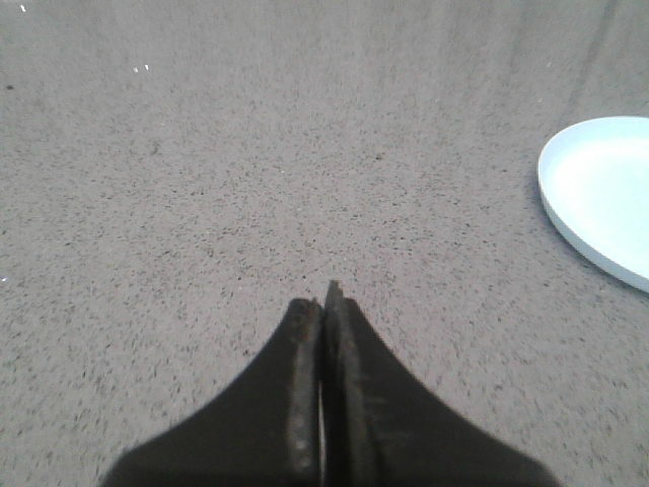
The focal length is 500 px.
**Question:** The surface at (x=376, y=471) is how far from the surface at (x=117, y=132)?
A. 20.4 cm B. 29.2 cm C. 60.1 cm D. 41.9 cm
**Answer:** D

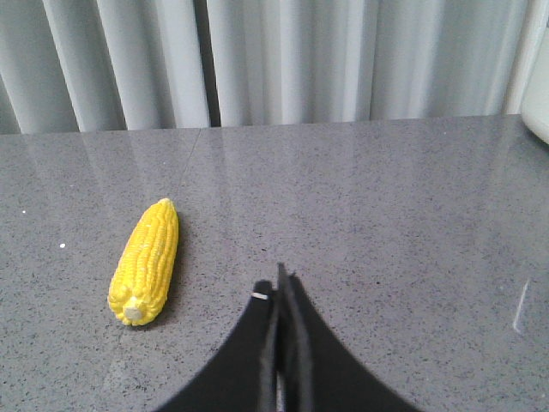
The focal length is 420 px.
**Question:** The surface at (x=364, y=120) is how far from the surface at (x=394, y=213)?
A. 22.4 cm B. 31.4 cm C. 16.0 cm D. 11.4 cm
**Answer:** B

